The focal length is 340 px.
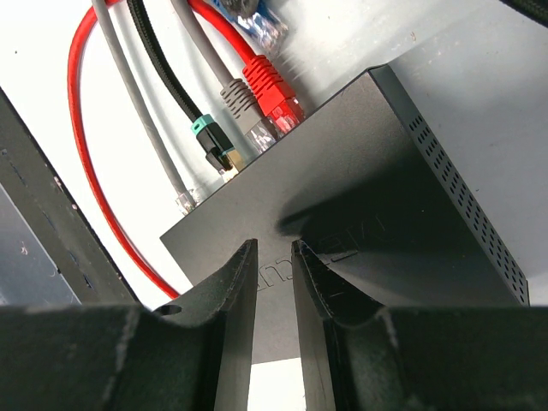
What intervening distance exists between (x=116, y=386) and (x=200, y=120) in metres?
0.151

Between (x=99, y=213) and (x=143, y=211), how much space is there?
2.60 inches

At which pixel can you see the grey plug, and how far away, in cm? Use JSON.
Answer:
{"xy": [242, 101], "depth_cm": 14.7}

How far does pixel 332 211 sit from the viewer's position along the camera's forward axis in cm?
13.6

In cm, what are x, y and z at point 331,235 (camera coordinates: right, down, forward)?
(2.3, 1.1, 14.0)

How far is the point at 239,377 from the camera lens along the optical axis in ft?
0.276

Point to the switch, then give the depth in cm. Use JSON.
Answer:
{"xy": [376, 197], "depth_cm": 12.3}

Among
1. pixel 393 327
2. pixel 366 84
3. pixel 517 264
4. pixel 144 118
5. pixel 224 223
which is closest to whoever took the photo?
pixel 393 327

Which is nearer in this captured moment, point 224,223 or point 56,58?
point 224,223

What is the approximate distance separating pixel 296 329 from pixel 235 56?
0.141m

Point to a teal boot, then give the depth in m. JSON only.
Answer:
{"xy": [210, 137], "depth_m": 0.165}

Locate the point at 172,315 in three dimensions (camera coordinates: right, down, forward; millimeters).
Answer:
(-22, 22, 69)

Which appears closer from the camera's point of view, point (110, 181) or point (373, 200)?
point (373, 200)

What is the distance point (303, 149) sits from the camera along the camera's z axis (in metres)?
0.131

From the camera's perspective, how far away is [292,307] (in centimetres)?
17.2

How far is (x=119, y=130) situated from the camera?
0.754 feet

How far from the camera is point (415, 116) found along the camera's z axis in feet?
0.396

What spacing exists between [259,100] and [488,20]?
0.085 m

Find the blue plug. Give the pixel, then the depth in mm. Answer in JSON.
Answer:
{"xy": [257, 21], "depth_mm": 143}

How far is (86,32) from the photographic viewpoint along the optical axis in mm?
202

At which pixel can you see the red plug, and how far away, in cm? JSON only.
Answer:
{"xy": [272, 92], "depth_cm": 13.8}

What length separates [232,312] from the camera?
73 mm
